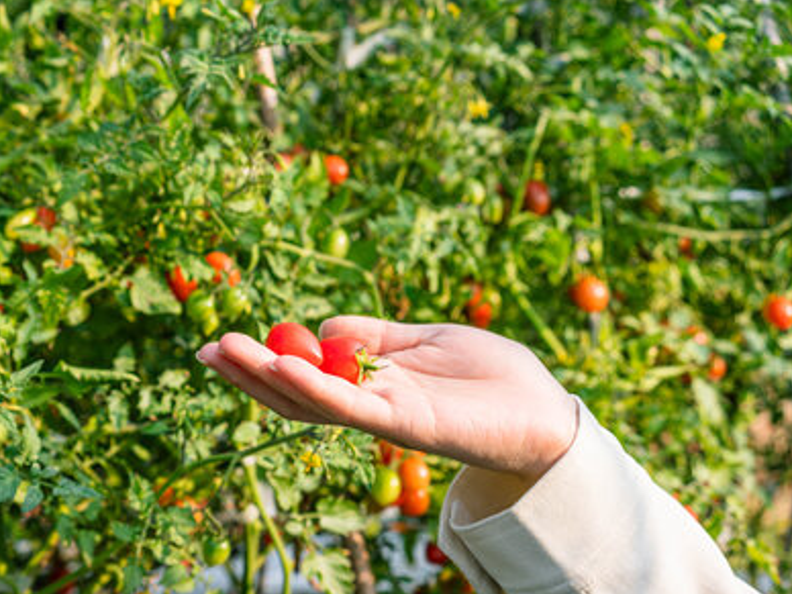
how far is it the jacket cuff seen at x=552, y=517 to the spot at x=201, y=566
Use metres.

0.234 m

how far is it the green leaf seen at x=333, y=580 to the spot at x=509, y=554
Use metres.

0.196 m

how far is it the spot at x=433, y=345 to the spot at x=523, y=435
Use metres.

0.066 m

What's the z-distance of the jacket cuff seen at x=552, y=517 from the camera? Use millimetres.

521 mm

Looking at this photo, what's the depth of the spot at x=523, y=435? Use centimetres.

51.5 cm

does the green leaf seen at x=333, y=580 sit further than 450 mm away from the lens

Yes

